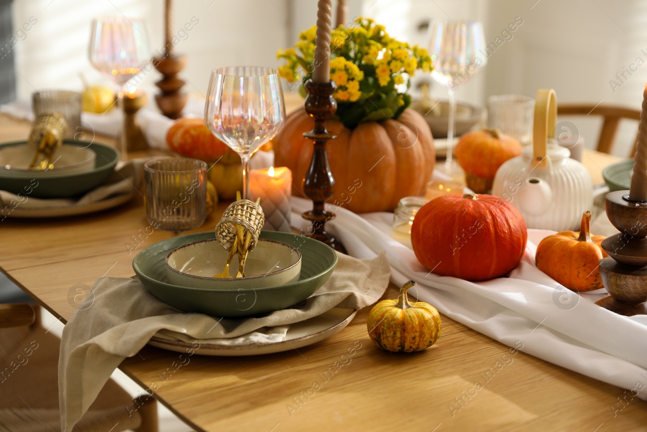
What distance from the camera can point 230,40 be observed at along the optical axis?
398cm

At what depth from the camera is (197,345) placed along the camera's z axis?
0.71m

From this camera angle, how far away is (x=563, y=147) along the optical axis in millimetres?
1147

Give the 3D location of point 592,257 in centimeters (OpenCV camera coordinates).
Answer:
(37, 6, 86)

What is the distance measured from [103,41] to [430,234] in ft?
3.49

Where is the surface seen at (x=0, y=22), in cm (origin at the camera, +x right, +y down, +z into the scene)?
(-163, -98, 318)

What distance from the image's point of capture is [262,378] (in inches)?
27.2

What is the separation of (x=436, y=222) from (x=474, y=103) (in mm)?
3301

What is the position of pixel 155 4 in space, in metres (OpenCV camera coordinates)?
(-1.00, -1.25, 3.73)

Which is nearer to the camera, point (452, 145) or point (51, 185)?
point (51, 185)

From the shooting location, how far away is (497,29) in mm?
3869

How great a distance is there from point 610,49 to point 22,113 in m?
2.69

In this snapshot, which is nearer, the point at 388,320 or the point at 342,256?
the point at 388,320

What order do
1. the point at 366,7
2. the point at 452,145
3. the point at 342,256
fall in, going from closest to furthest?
the point at 342,256 < the point at 452,145 < the point at 366,7

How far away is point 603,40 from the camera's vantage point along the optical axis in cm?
316

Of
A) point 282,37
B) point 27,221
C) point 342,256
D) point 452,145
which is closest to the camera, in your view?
point 342,256

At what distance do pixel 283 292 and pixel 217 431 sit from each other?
0.20 metres

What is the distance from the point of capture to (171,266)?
0.79 meters

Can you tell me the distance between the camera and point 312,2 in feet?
13.1

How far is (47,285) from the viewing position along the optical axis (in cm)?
92

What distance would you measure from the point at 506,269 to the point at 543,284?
0.23 feet

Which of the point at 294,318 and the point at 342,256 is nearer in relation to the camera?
the point at 294,318

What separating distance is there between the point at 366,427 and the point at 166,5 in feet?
5.21
